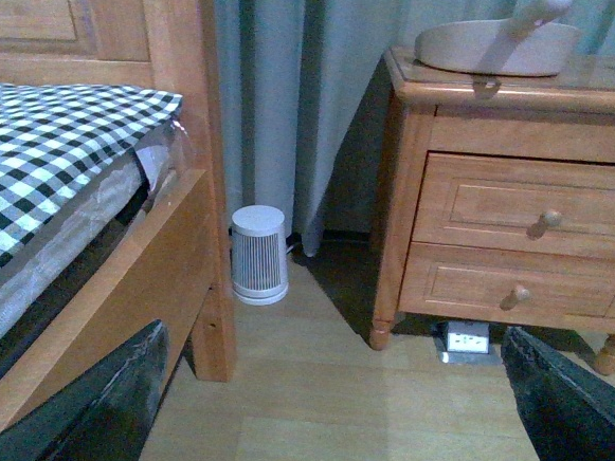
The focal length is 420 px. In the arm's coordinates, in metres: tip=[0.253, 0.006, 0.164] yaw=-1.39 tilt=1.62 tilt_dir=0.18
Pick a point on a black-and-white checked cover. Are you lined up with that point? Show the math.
Black-and-white checked cover: at (33, 150)
Spot straight below the gripper: below the picture
Offset right in the picture ≈ -0.194 m
Offset up in the picture ≈ 0.213 m
Picture right, in the arm's axes = (cos(yaw), sin(yaw)) = (cos(-1.39), sin(-1.39)) = (0.180, -0.984)
Picture up, in the arm's axes = (-sin(yaw), cos(yaw)) = (0.984, 0.180)
Move = offset right × picture right + offset up × picture up = -0.194 × (0.180, -0.984) + 0.213 × (0.984, 0.180) = (0.175, 0.229) m
New position = tip + move = (0.253, 0.006) + (0.175, 0.229) = (0.428, 0.235) m
Length of the move = √(0.175² + 0.229²) = 0.288 m
Lined up (within 0.02 m)? 0.288 ≥ 0.02, so no
